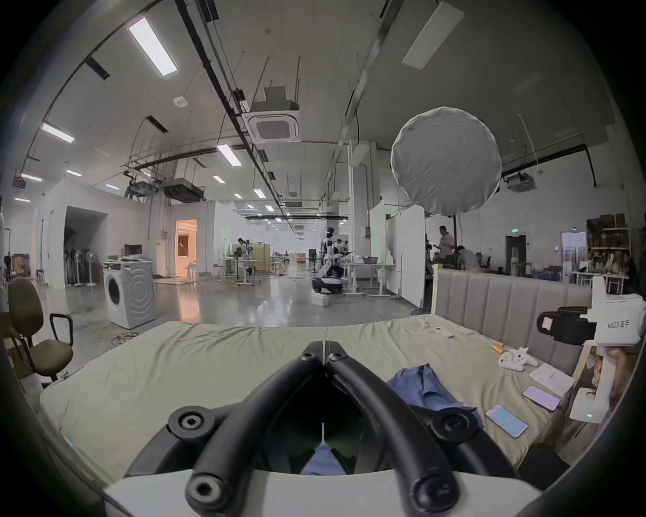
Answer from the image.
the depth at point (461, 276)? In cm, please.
Approximately 101.8cm.
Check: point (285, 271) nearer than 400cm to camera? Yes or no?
No.
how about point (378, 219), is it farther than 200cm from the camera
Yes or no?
Yes.
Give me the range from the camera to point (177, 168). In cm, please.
Point (177, 168) sits about 557.8cm away.
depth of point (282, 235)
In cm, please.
Depth: 773.2cm.
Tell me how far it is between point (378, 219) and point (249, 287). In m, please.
It comes to 3.911m.
